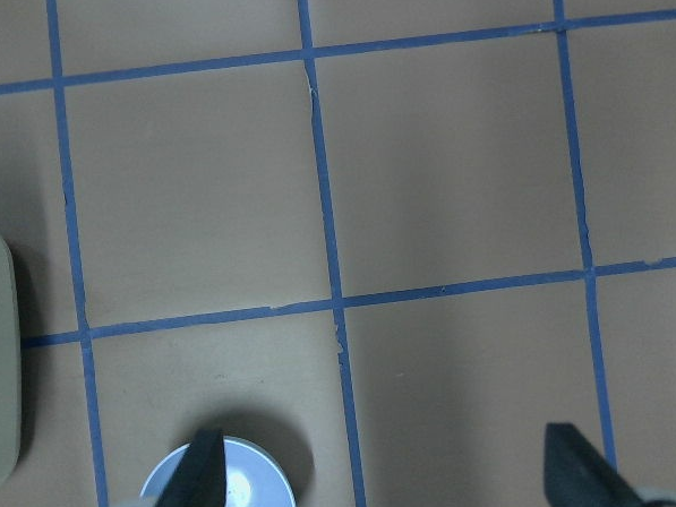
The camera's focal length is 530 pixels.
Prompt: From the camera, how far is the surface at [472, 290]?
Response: roughly 48.8 cm

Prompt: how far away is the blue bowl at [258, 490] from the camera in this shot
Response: roughly 46.8 cm

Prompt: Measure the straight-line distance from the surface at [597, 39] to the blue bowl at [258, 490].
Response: roughly 50.6 cm

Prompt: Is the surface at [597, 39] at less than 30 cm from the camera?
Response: no

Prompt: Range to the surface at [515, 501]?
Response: roughly 50.1 cm

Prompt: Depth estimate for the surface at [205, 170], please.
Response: roughly 48.5 cm

